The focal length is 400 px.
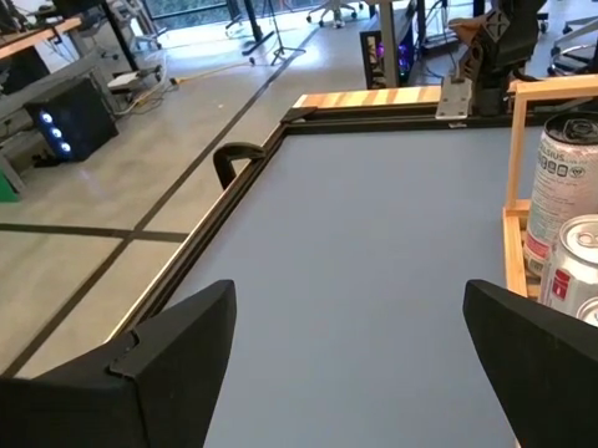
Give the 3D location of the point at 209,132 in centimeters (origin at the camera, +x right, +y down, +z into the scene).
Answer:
(-62.5, -64.5, 286.9)

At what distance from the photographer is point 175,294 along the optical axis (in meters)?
0.531

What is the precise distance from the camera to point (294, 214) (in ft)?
1.985

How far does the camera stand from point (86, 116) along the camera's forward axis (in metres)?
3.091

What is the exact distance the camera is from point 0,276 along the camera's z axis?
2.090 meters

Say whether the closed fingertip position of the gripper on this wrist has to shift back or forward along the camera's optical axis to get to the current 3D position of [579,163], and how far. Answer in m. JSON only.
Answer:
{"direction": "forward", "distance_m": 0.209}

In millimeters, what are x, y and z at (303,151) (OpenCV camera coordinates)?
(9, -136, 754)

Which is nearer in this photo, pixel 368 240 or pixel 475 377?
pixel 475 377

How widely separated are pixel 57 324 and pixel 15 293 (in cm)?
42.5

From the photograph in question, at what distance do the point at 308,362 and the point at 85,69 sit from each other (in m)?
3.636

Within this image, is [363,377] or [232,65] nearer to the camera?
[363,377]

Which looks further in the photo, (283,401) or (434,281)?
(434,281)

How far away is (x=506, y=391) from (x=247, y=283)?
1.462ft

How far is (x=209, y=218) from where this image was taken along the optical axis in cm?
63.0

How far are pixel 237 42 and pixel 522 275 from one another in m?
4.407

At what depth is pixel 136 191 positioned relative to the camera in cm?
246.1

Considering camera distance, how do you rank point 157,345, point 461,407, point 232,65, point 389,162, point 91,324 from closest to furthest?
point 157,345 < point 461,407 < point 389,162 < point 91,324 < point 232,65

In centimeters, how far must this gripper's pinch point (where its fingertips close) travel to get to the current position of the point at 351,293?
36.0

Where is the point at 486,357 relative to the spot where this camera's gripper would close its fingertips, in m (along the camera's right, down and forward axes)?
(0.030, 0.012, -0.016)

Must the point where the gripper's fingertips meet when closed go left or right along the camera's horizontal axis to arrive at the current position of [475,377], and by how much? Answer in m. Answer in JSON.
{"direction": "right", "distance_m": 0.142}

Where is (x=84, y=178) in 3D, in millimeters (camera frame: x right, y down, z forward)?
(-1451, -307, 2765)

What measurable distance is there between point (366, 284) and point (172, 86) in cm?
394.8

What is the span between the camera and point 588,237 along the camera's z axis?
0.276 metres

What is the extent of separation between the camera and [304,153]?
0.744 metres

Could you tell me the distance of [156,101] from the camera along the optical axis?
3693 millimetres

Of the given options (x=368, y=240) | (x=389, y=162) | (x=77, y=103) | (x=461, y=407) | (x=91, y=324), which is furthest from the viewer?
(x=77, y=103)

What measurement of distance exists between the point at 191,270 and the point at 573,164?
45.7 centimetres
